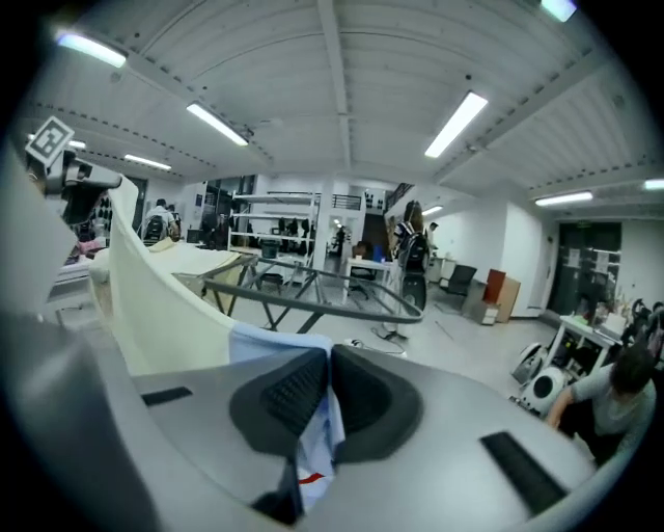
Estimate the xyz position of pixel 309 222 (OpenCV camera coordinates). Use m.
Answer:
(-0.505, -0.858, 2.893)

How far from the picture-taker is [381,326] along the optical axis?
6.551ft

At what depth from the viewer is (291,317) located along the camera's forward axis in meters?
1.947

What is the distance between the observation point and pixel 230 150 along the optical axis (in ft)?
8.538

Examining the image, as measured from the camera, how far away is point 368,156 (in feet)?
9.096

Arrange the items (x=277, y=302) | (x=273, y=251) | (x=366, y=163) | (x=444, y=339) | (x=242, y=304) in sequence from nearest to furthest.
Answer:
(x=277, y=302)
(x=444, y=339)
(x=242, y=304)
(x=273, y=251)
(x=366, y=163)

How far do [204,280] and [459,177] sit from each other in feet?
14.059

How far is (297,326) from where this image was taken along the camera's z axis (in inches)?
69.18

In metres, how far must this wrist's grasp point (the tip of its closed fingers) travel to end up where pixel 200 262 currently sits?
0.654

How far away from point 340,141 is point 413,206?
1.943m

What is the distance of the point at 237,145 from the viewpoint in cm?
247.6

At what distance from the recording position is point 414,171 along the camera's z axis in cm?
297.3

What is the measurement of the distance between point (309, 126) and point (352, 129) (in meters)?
0.690

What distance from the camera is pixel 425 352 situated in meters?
1.460

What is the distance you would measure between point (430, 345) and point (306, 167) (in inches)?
160.57

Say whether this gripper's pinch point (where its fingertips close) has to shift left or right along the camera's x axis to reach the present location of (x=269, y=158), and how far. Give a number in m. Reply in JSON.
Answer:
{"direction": "left", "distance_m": 1.578}

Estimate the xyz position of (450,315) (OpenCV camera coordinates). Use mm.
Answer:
(2179, 903, 2518)

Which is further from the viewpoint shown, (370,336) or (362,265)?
(362,265)

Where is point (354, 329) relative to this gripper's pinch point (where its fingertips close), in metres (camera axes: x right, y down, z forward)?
(0.232, 0.716, 1.748)

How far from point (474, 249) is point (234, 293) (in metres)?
4.462

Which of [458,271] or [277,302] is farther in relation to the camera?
[458,271]

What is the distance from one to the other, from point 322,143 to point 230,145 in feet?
6.498

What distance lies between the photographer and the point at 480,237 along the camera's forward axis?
2800 mm

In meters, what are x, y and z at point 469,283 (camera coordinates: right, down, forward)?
(2.627, 0.301, 2.526)

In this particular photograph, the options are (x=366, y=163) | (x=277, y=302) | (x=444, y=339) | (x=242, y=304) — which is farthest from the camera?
(x=366, y=163)

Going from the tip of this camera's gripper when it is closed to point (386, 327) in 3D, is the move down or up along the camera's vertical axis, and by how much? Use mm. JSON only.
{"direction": "down", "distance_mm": 749}

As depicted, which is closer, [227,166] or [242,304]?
[242,304]
